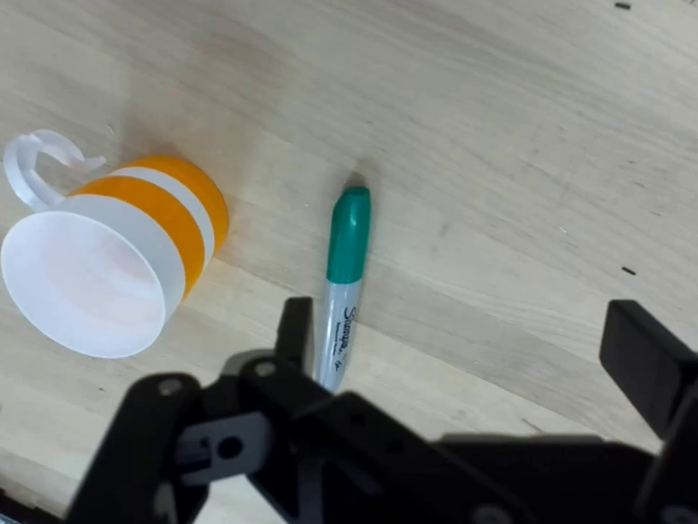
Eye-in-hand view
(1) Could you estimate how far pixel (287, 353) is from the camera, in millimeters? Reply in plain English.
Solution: The distance between the lens and pixel (287, 353) is 125 mm.
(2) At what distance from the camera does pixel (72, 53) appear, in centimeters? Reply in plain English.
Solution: In this image, the depth of pixel (72, 53) is roughly 26.7 cm.
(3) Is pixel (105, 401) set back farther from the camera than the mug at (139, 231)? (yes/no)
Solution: Yes
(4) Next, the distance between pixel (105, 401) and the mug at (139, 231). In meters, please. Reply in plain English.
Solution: Straight-line distance, pixel (105, 401) to the mug at (139, 231): 0.219 m.
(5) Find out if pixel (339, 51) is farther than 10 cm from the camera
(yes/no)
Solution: Yes
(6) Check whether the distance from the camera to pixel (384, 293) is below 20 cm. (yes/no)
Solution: No
